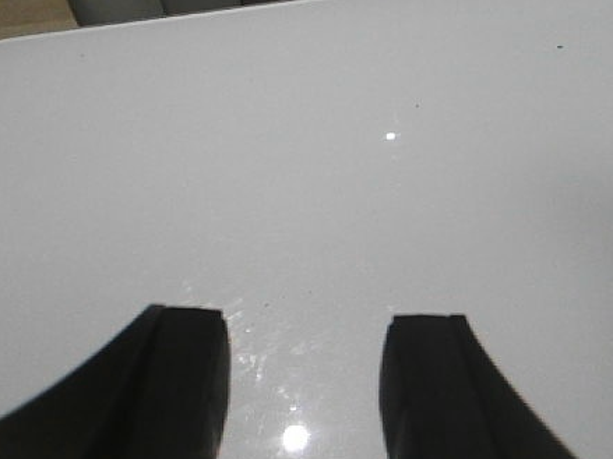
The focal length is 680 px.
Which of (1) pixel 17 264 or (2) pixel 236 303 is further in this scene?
(1) pixel 17 264

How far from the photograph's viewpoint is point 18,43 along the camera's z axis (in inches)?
31.49

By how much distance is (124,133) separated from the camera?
641 mm

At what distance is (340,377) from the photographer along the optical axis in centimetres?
41.8

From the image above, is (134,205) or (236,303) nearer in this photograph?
(236,303)

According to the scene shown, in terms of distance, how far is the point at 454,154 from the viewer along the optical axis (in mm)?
561

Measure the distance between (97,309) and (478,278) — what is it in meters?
0.26

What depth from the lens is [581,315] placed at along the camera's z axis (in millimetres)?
429

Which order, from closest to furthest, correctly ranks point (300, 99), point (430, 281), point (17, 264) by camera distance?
point (430, 281) < point (17, 264) < point (300, 99)

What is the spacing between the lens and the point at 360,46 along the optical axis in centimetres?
70.8

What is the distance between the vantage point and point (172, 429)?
0.09 m

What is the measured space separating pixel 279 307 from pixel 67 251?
0.18 m

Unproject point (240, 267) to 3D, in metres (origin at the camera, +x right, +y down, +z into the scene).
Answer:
(-0.047, 0.027, 0.495)

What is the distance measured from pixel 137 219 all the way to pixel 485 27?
1.349 feet

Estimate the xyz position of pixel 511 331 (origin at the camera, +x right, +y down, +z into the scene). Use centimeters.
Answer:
(12.7, 6.3, 42.7)

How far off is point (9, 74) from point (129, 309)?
0.41m

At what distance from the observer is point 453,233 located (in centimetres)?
49.5

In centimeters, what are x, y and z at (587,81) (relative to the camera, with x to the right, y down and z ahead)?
(25.3, -13.3, 61.3)

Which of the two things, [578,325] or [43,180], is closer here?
[578,325]

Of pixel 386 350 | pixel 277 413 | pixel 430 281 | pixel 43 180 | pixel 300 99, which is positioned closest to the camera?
pixel 386 350

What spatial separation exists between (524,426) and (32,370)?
423mm

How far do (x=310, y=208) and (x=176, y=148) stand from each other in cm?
15.4

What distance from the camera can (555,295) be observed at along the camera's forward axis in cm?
44.3
